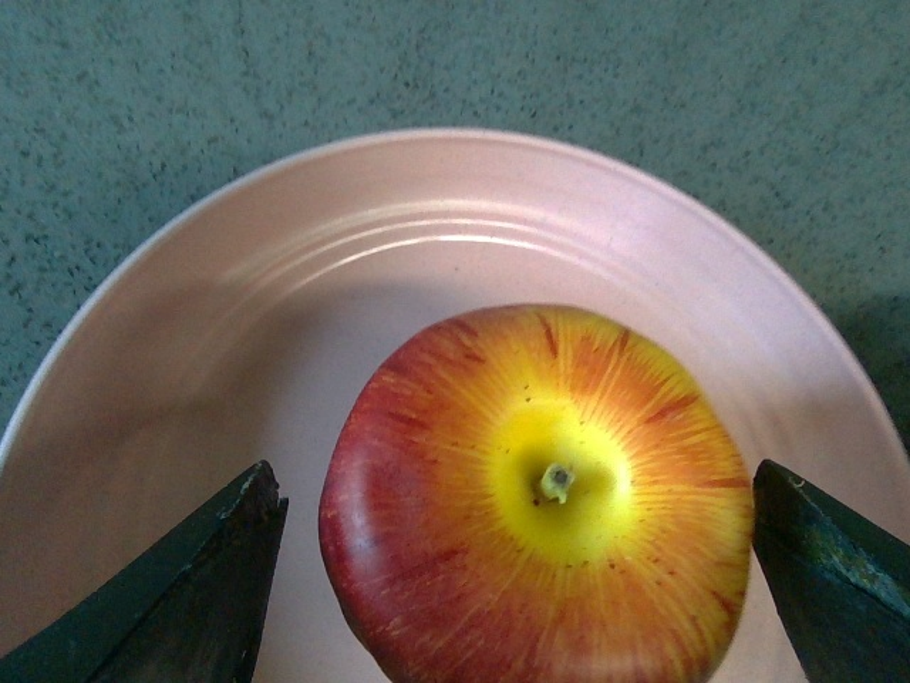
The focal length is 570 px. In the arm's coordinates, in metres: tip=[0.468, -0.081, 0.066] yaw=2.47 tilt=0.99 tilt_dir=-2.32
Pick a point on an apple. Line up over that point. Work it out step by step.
Apple: pixel (535, 497)
Going straight down, the gripper lands at: (504, 469)
Gap right in the picture ≈ -0.001 m
Gap up in the picture ≈ -0.010 m
Picture right, in the arm's axes = (cos(yaw), sin(yaw)) = (cos(2.47), sin(2.47)) = (-0.783, 0.622)
Picture up, in the arm's axes = (-sin(yaw), cos(yaw)) = (-0.622, -0.783)
Move = gap right · picture right + gap up · picture up = -0.001 · (-0.783, 0.622) + (-0.010) · (-0.622, -0.783) = (0.007, 0.007) m
New position = tip + move = (0.468, -0.081) + (0.007, 0.007) = (0.475, -0.074) m
Length of the move = √(0.007² + 0.007²) = 0.010 m
Lined up before moving (within 0.02 m)? 0.010 < 0.02, so yes
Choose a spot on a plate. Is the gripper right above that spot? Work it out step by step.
Plate: pixel (213, 313)
Going straight down, the gripper lands at: (504, 469)
Gap right in the picture ≈ -0.064 m
Gap up in the picture ≈ 0.041 m
Picture right, in the arm's axes = (cos(yaw), sin(yaw)) = (cos(2.47), sin(2.47)) = (-0.783, 0.622)
Picture up, in the arm's axes = (-sin(yaw), cos(yaw)) = (-0.622, -0.783)
Move = gap right · picture right + gap up · picture up = -0.064 · (-0.783, 0.622) + 0.041 · (-0.622, -0.783) = (0.025, -0.072) m
New position = tip + move = (0.468, -0.081) + (0.025, -0.072) = (0.493, -0.153) m
Length of the move = √(0.025² + (-0.072)²) = 0.076 m
Lined up (within 0.02 m)? 0.076 ≥ 0.02, so no
